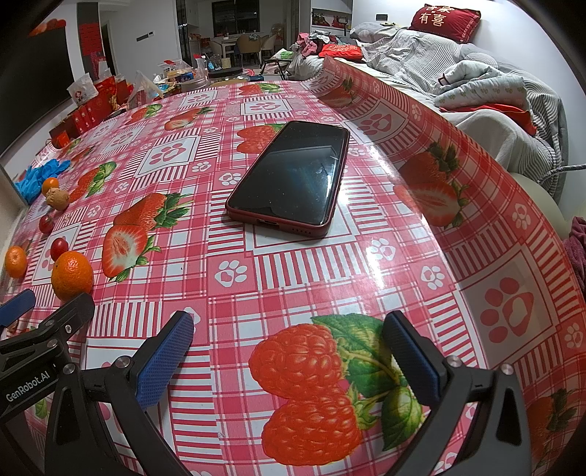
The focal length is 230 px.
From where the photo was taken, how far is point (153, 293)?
4.88 inches

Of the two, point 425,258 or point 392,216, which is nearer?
point 425,258

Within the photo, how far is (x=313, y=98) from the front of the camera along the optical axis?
33.0 centimetres

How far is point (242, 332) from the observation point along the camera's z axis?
113mm

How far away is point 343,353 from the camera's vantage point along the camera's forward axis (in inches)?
4.13

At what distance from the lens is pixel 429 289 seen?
125 mm

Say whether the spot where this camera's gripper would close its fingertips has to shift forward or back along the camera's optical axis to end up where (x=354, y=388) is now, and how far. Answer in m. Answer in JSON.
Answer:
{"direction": "back", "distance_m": 0.035}

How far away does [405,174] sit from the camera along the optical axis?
188 mm

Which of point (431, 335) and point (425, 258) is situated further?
point (425, 258)

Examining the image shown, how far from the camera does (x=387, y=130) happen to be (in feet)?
0.726

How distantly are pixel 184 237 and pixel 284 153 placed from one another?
11.5cm

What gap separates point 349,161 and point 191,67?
1324mm

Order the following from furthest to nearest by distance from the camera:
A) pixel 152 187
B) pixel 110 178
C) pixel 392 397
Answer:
pixel 110 178 > pixel 152 187 > pixel 392 397

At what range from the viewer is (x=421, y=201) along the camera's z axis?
0.552 ft

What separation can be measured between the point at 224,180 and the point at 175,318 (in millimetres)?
130

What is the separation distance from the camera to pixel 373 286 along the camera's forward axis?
12.8 centimetres

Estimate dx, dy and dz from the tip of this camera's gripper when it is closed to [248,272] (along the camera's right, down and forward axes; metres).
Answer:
(-0.025, -0.023, 0.006)

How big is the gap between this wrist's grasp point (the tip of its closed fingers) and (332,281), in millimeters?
31

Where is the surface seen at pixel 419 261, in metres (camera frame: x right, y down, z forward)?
(0.092, 0.008, 0.137)

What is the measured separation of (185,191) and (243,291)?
0.372ft

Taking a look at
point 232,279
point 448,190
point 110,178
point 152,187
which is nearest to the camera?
point 232,279

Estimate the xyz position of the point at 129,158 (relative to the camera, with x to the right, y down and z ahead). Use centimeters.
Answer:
(-21.5, -12.4, 23.1)

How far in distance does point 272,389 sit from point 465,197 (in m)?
0.196

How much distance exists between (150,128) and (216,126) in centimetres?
14.3

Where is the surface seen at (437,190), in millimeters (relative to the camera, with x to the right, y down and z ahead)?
(132, -53, 162)

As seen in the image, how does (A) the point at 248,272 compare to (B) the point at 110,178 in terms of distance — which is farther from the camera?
(B) the point at 110,178

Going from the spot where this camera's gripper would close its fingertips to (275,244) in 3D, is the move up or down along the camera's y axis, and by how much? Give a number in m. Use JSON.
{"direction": "up", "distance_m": 0.041}
